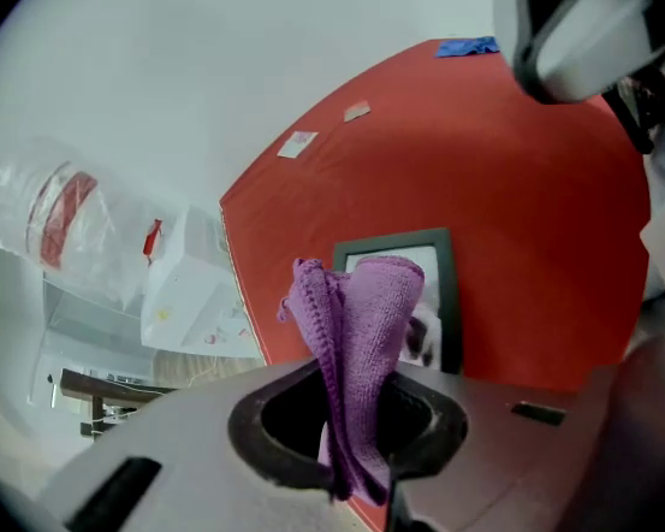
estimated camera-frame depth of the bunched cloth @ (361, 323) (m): 0.081
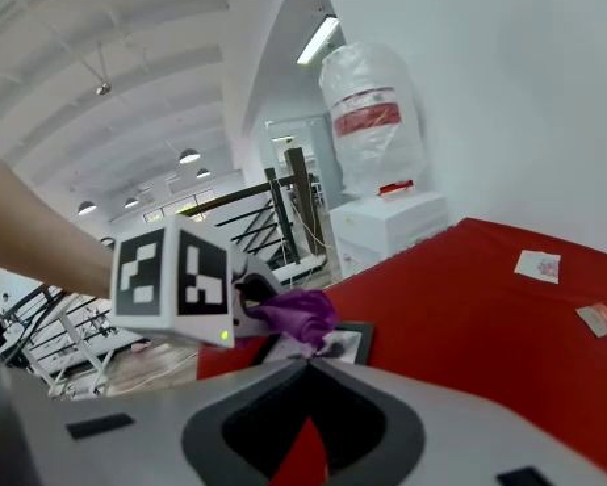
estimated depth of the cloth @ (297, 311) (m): 0.214
